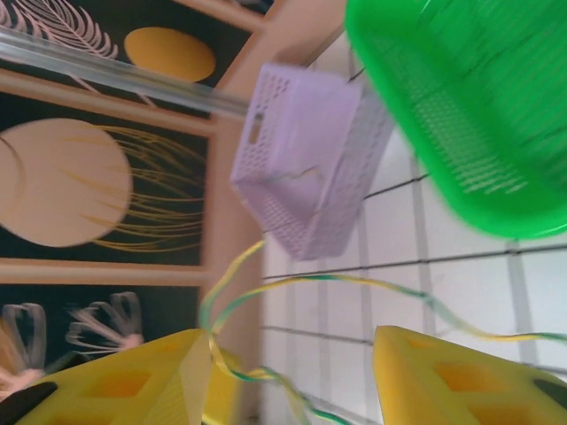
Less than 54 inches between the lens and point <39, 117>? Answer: Yes.
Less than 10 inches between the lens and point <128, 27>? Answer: No.
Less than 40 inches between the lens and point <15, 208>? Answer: Yes.
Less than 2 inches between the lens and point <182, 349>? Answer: No.
